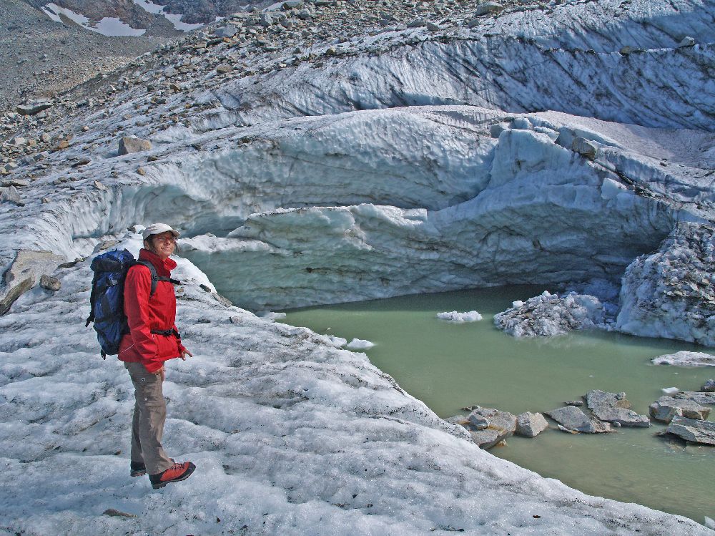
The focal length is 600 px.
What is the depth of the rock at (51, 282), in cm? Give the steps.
Endpoints: (39, 283), (61, 283)
True span ≈ 23.8 cm
Apparent span = 61 - 39 = 22 px
Distance from the camera = focal length * true span / apparent span = 600 * 23.8 / 22 = 649.1 cm
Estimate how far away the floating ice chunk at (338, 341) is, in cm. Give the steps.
Endpoints: (326, 338), (347, 342)
True span ≈ 29.4 cm
Apparent span = sqrt((347 - 326)^2 + (342 - 338)^2) = 21 px
Distance from the camera = focal length * true span / apparent span = 600 * 29.4 / 21 = 840.0 cm
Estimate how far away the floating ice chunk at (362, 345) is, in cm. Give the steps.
Endpoints: (347, 343), (374, 345)
True span ≈ 37.8 cm
Apparent span = sqrt((374 - 347)^2 + (345 - 343)^2) = 27 px
Distance from the camera = focal length * true span / apparent span = 600 * 37.8 / 27 = 840.0 cm
